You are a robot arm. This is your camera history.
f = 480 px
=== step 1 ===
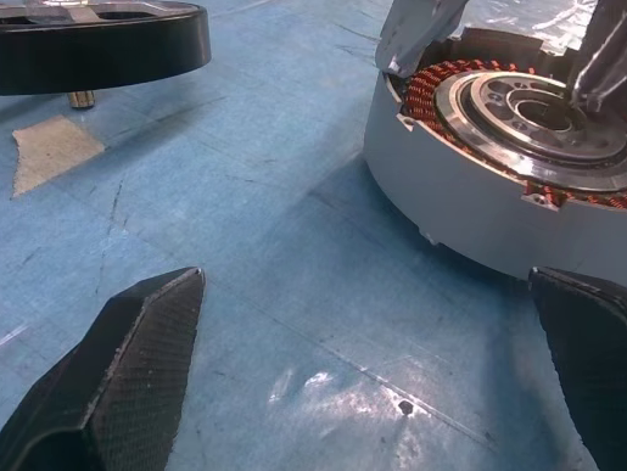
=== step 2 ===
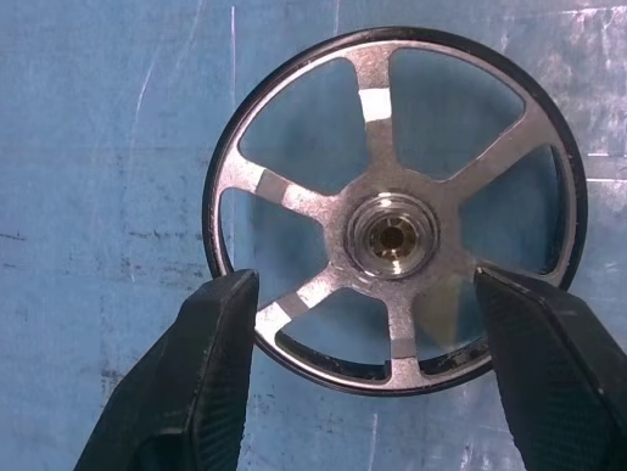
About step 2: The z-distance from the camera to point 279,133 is 13.4 centimetres.
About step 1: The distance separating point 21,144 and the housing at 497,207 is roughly 12.7 centimetres.
